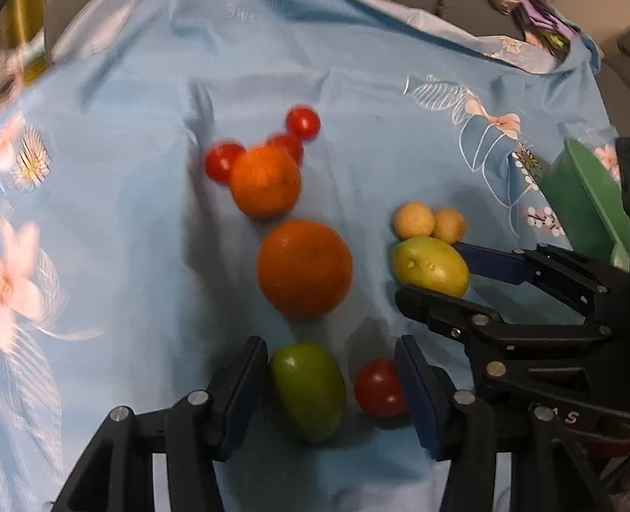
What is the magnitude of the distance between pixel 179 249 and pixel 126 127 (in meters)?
0.117

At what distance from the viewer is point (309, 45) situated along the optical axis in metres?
0.282

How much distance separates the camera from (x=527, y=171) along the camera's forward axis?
200 mm

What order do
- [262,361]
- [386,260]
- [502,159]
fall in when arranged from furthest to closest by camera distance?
1. [502,159]
2. [386,260]
3. [262,361]

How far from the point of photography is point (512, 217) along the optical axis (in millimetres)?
200

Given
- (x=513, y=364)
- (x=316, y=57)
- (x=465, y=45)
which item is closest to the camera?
(x=513, y=364)

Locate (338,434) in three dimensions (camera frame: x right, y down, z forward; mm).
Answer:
(9, 79, 108)

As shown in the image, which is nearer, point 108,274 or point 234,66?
point 108,274

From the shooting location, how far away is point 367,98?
0.751 ft

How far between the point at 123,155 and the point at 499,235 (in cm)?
28.6

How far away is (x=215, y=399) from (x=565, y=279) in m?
0.172

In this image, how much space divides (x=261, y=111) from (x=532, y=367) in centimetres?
23.5

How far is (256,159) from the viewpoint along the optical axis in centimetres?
13.7

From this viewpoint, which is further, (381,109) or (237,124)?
(381,109)

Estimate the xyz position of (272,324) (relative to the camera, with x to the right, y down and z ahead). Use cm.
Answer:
(-2.1, 3.4, 13.7)

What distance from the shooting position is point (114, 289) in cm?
12.5

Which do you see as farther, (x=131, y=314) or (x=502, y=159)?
(x=502, y=159)

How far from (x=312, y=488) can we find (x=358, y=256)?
0.410ft

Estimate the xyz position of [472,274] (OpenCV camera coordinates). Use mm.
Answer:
(108, 12, 173)

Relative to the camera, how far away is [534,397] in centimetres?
5.9

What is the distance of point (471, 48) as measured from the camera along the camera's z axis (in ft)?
1.302

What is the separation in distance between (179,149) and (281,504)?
17.9 cm

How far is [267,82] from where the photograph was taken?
0.642ft
